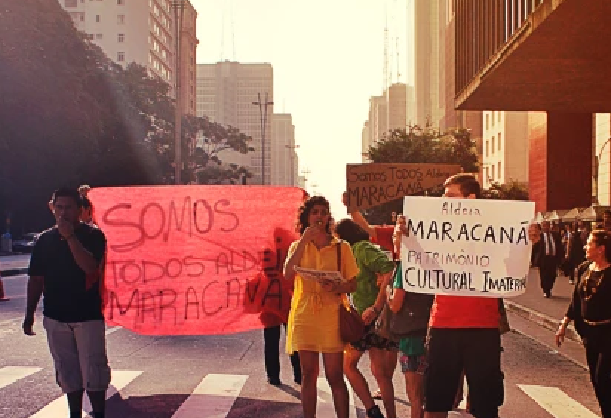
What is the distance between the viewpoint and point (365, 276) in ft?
21.7

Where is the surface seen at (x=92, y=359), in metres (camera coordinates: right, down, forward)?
(-1.65, 1.17, 6.59)

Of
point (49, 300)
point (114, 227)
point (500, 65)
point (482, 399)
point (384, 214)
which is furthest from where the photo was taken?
point (384, 214)

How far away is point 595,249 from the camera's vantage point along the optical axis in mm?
6798

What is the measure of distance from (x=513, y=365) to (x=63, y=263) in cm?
641

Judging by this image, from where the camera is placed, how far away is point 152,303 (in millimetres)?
8796

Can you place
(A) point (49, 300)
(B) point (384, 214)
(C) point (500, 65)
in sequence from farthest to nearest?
(B) point (384, 214)
(C) point (500, 65)
(A) point (49, 300)

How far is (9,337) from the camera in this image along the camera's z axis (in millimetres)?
12182

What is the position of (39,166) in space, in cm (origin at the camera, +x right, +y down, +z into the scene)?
(-1730, -272, 5565)

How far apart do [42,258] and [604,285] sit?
176 inches

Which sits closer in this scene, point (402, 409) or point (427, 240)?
point (427, 240)

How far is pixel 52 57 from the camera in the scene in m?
57.0

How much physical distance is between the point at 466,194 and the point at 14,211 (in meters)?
60.0

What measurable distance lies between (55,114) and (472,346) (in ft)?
173

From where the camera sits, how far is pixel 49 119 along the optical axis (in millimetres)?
54354

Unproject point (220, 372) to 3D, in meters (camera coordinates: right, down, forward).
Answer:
(-0.96, 1.86, 9.53)

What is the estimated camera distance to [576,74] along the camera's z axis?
23457mm

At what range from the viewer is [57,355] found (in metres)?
6.63

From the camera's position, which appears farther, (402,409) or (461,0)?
(461,0)

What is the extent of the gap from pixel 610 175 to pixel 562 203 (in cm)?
1834

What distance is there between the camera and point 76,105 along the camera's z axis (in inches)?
2223

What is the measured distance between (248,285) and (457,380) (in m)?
3.86
